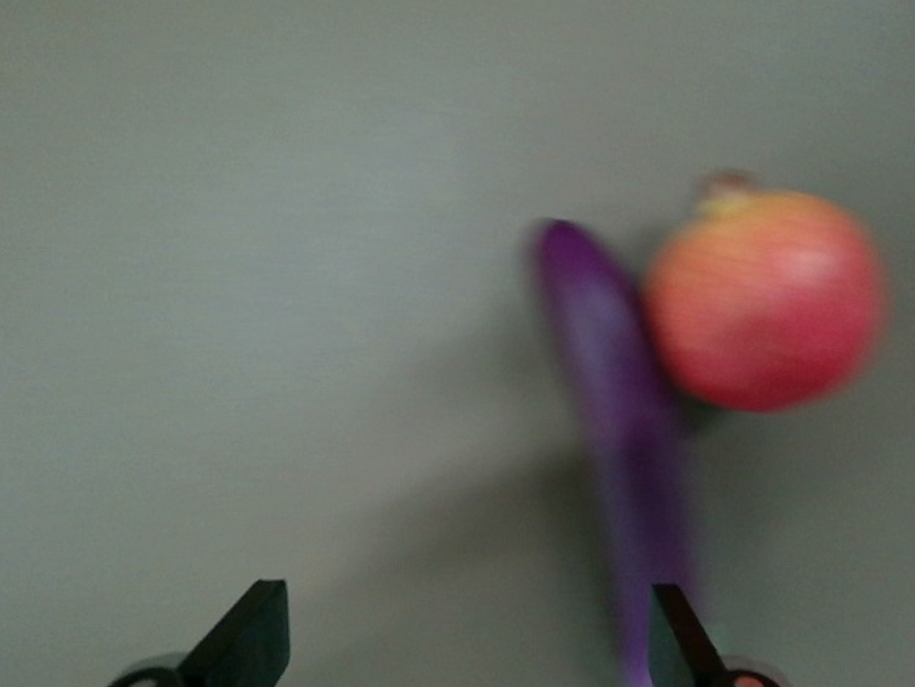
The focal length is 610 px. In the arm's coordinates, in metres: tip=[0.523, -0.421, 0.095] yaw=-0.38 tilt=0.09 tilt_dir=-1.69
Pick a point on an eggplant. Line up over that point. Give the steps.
Eggplant: at (624, 396)
Going straight down, the gripper lands at: (479, 467)
Offset right in the picture ≈ 0.054 m
Offset up in the picture ≈ 0.039 m
Picture right, in the arm's axes = (cos(yaw), sin(yaw)) = (cos(-0.38), sin(-0.38)) = (0.929, -0.371)
Picture up, in the arm's axes = (-sin(yaw), cos(yaw)) = (0.371, 0.929)
Move = offset right × picture right + offset up × picture up = 0.054 × (0.929, -0.371) + 0.039 × (0.371, 0.929) = (0.065, 0.016) m
Goal = tip + move = (0.523, -0.421) + (0.065, 0.016) = (0.588, -0.405) m
Length of the move = √(0.065² + 0.016²) = 0.067 m
Lined up before the move (within 0.02 m)? 0.067 ≥ 0.02, so no
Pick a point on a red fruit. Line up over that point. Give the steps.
Red fruit: at (764, 295)
Going straight down, the gripper lands at: (479, 467)
Offset right in the picture ≈ 0.093 m
Offset up in the picture ≈ 0.076 m
Picture right, in the arm's axes = (cos(yaw), sin(yaw)) = (cos(-0.38), sin(-0.38)) = (0.929, -0.371)
Picture up, in the arm's axes = (-sin(yaw), cos(yaw)) = (0.371, 0.929)
Move = offset right × picture right + offset up × picture up = 0.093 × (0.929, -0.371) + 0.076 × (0.371, 0.929) = (0.115, 0.036) m
Goal = tip + move = (0.523, -0.421) + (0.115, 0.036) = (0.638, -0.385) m
Length of the move = √(0.115² + 0.036²) = 0.121 m
Lined up before the move (within 0.02 m)? 0.121 ≥ 0.02, so no
